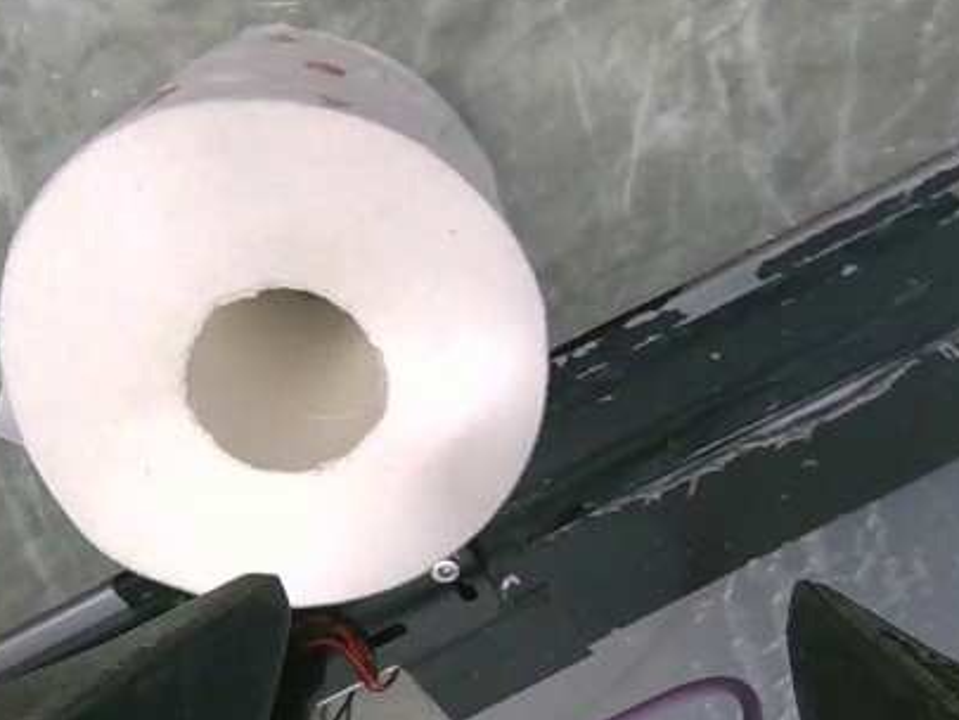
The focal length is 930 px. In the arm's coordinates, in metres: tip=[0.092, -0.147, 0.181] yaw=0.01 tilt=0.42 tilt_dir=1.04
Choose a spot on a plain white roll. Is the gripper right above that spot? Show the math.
Plain white roll: pixel (275, 320)
Going straight down, the gripper lands at: (520, 443)
Offset right in the picture ≈ -0.049 m
Offset up in the picture ≈ 0.022 m
Picture right, in the arm's axes = (cos(yaw), sin(yaw)) = (cos(0.01), sin(0.01)) = (1.000, 0.010)
Picture up, in the arm's axes = (-sin(yaw), cos(yaw)) = (-0.010, 1.000)
Move = offset right × picture right + offset up × picture up = -0.049 × (1.000, 0.010) + 0.022 × (-0.010, 1.000) = (-0.049, 0.022) m
Goal = tip + move = (0.092, -0.147) + (-0.049, 0.022) = (0.043, -0.125) m
Distance to move = √((-0.049)² + 0.022²) = 0.054 m
Lined up (within 0.02 m)? 0.054 ≥ 0.02, so no
